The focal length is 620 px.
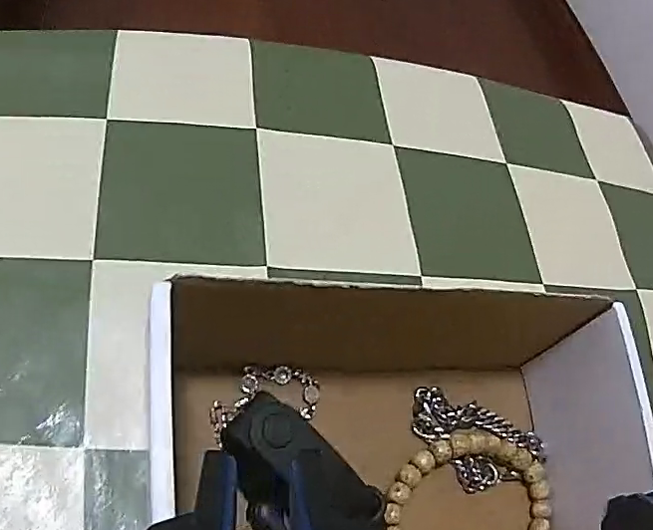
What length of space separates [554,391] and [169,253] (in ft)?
0.60

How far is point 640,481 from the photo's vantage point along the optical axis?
0.672 ft

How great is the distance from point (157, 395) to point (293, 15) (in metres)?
1.05

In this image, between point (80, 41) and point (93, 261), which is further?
point (80, 41)

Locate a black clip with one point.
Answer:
[296,469]

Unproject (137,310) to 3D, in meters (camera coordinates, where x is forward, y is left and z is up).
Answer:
(0.243, 0.078, -0.018)

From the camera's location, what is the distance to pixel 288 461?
0.18 metres

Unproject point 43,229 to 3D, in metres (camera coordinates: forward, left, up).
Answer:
(0.247, 0.123, 0.017)

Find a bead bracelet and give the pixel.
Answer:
[467, 509]

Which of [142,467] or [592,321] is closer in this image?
[142,467]

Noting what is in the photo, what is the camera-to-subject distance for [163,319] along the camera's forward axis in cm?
17.0

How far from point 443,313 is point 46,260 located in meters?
0.16

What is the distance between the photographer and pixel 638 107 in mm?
1124

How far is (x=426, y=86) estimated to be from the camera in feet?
1.22

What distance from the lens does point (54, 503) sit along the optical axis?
0.20 m

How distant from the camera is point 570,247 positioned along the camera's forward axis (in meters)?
0.34

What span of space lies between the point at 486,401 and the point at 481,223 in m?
0.10

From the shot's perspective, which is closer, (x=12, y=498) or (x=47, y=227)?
(x=12, y=498)

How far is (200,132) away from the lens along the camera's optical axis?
0.30m
